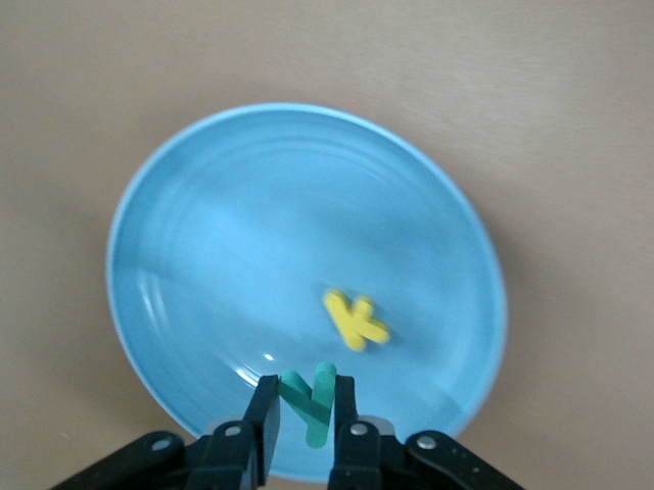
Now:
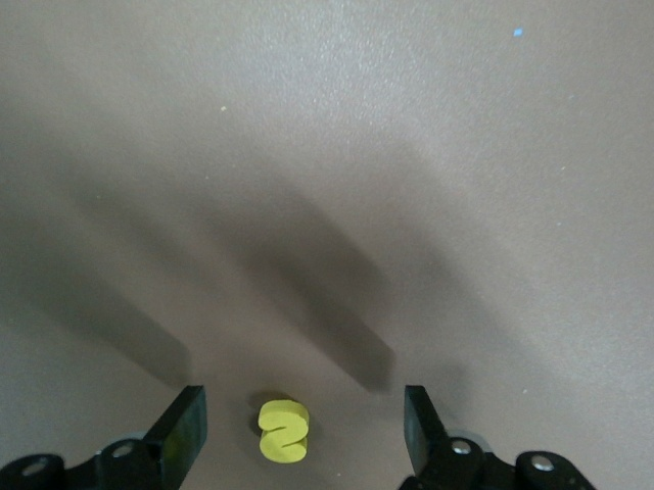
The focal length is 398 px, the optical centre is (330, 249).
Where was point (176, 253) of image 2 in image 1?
out of view
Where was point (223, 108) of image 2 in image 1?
out of view
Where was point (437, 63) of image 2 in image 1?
out of view
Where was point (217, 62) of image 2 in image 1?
out of view
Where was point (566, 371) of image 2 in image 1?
out of view
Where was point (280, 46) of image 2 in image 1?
out of view
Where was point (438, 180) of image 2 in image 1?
out of view
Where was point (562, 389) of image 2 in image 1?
out of view
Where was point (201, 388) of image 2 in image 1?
on the gripper
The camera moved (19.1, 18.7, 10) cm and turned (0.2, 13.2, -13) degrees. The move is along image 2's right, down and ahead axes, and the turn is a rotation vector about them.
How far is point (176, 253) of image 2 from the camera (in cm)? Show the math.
Same point in image 1: out of view, so can't triangulate
Depth ≈ 14.8 cm
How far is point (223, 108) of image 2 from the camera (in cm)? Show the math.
Same point in image 1: out of view, so can't triangulate
Depth ≈ 13.5 cm
